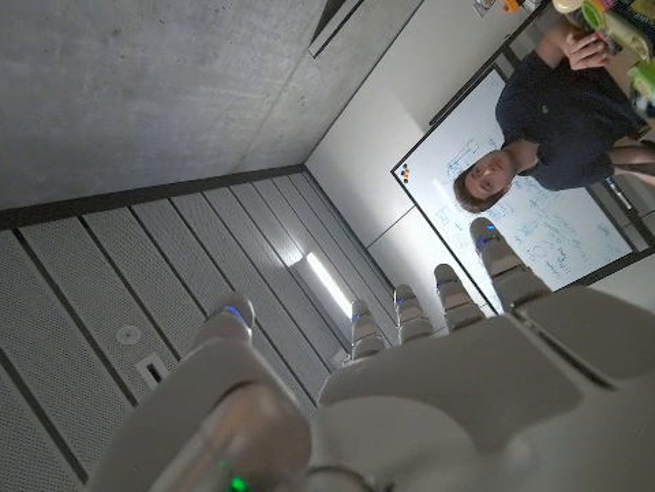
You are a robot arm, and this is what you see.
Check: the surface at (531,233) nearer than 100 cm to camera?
Nope
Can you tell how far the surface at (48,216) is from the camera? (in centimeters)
133.0 cm
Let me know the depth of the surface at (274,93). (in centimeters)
170.1 cm
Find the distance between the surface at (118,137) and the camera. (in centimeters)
130.7 cm
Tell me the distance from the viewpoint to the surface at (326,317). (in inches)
74.3 in
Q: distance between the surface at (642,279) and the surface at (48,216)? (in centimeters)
291.6 cm
